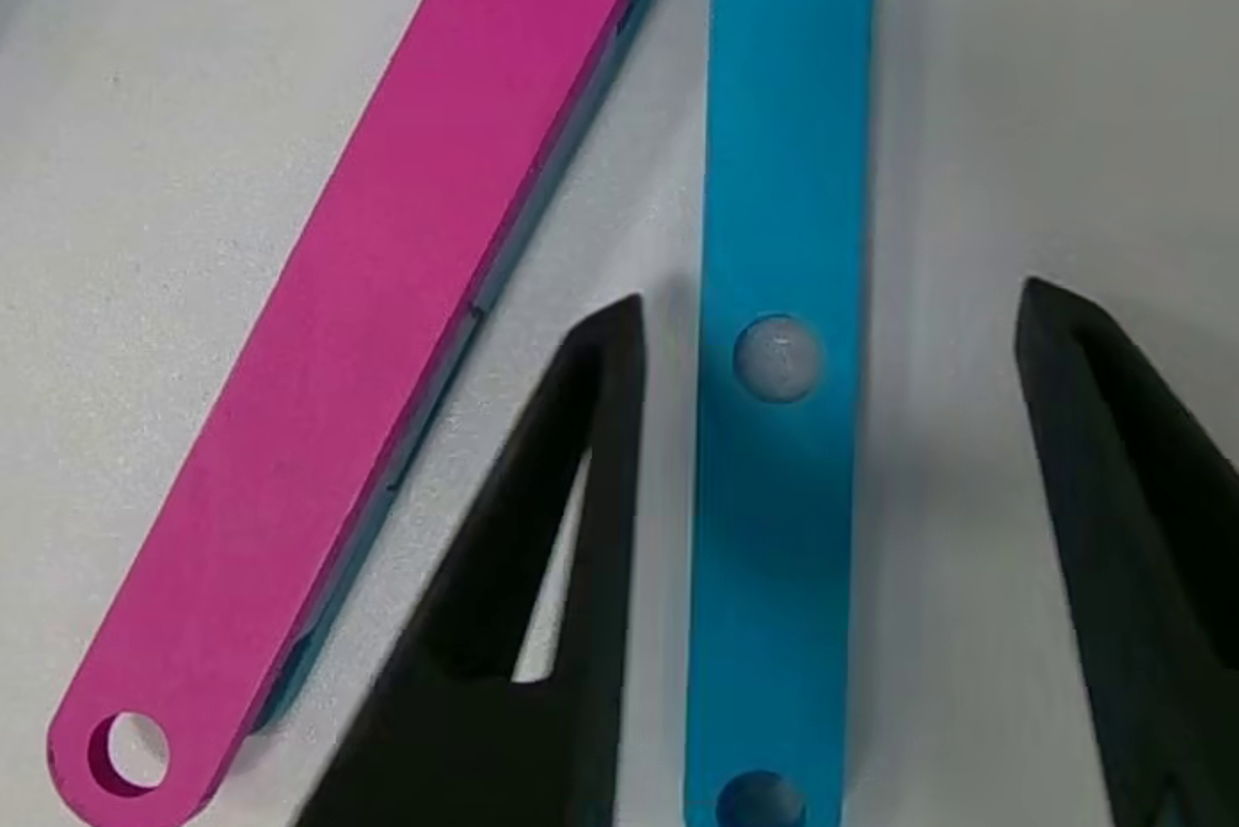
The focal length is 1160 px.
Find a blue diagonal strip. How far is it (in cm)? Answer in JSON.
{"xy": [779, 360], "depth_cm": 13.2}
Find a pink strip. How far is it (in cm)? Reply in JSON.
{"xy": [379, 290], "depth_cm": 12.7}
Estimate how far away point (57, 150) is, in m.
0.142
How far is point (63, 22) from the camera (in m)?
0.142
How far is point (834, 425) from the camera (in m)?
0.128
